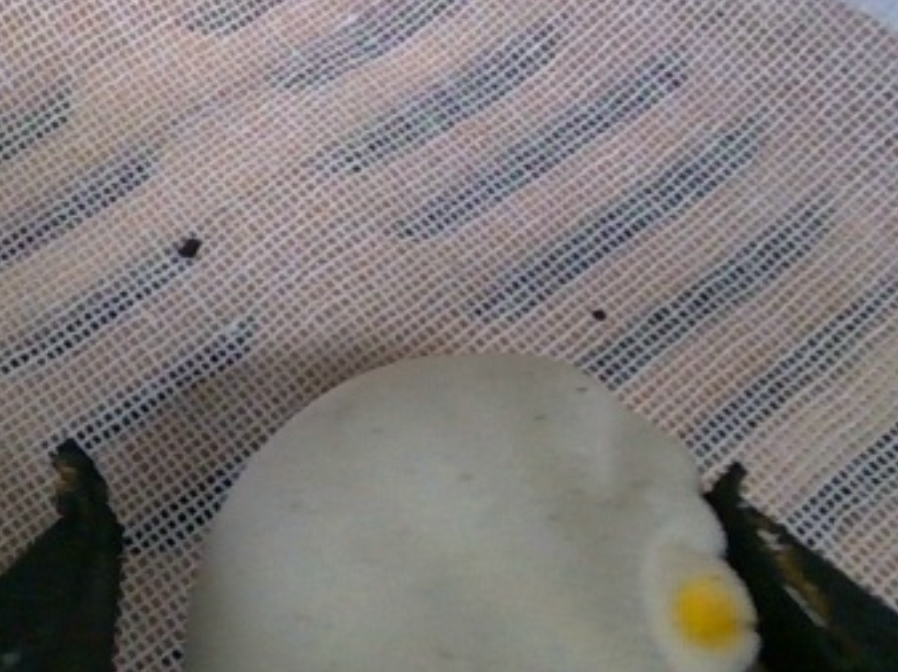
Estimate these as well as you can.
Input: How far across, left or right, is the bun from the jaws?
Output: 0.003 meters right
